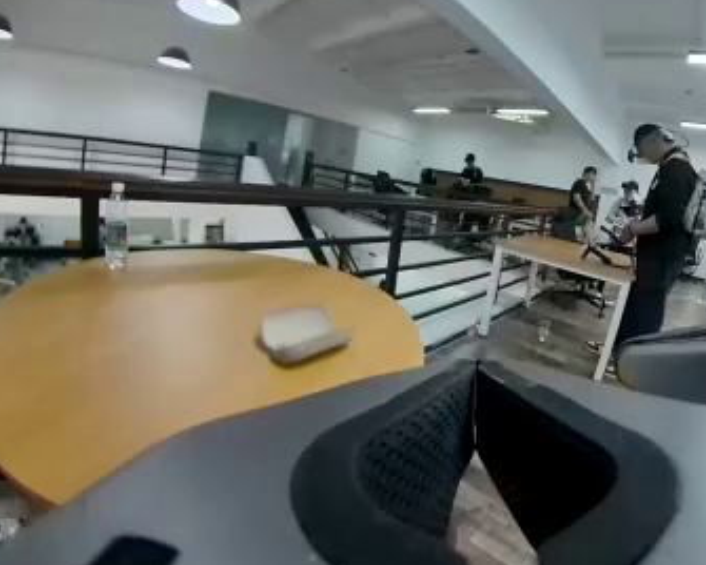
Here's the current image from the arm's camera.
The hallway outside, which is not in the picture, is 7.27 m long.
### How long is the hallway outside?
The hallway outside is 7.27 m long.

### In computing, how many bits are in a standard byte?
Eight bits

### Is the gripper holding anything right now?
No, the gripper's jaws are empty.

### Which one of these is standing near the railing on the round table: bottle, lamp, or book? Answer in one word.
Bottle

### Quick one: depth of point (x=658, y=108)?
3.38 m

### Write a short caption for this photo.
Gripper near a table in an open workspace

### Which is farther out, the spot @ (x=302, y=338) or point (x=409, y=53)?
point (x=409, y=53)

